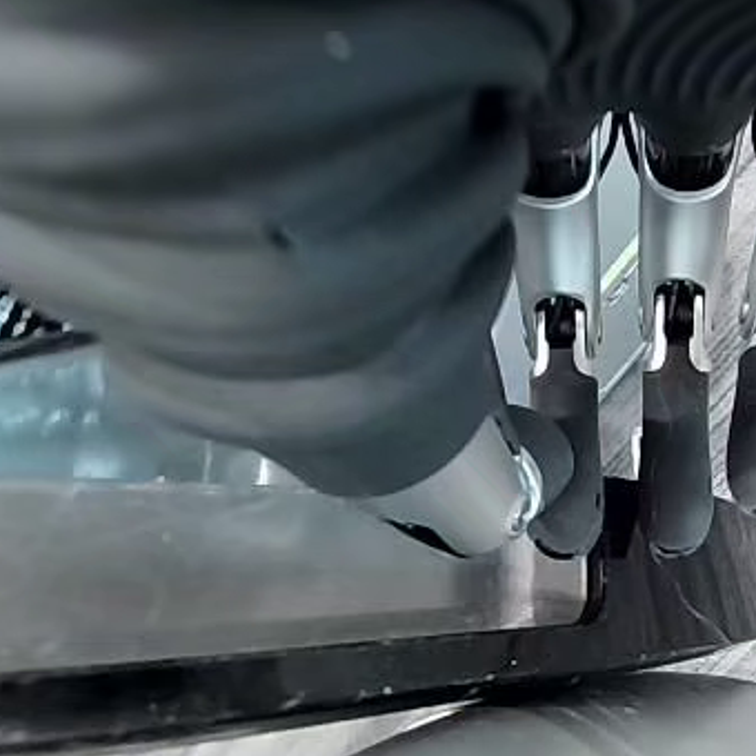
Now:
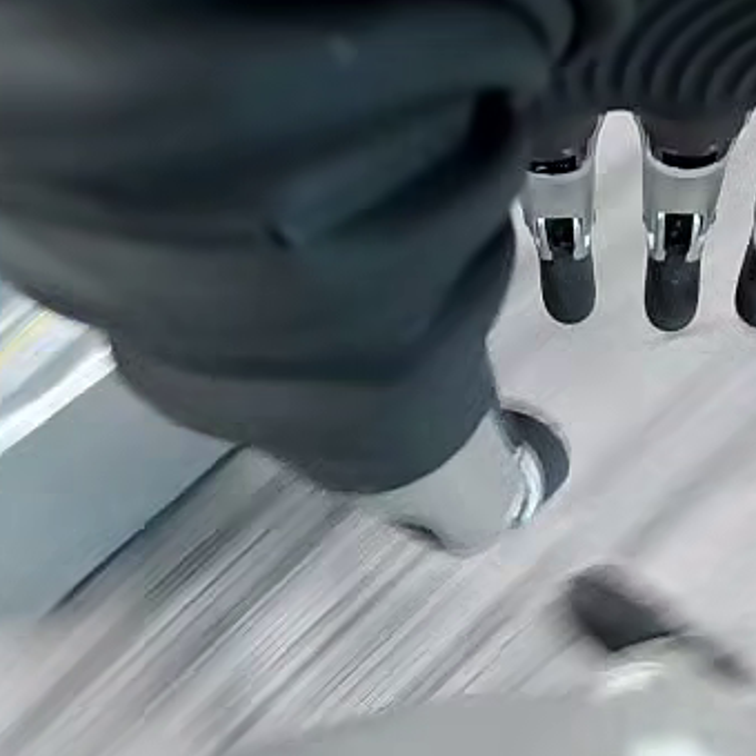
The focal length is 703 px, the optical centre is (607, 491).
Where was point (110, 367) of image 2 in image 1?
hidden
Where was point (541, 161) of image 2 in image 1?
on the gripper
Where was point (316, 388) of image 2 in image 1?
on the gripper
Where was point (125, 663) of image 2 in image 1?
hidden
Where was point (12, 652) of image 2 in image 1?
hidden
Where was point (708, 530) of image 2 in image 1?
out of view
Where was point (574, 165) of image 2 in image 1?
on the gripper
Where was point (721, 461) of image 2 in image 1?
out of view
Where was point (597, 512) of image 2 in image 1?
out of view
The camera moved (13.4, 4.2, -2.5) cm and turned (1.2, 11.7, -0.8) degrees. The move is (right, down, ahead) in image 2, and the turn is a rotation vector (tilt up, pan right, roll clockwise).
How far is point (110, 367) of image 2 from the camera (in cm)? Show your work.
In image 1: hidden, so can't triangulate
Depth: about 47.8 cm
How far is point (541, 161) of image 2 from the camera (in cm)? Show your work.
In image 1: it moves with the camera, so can't triangulate
Depth: about 10.1 cm
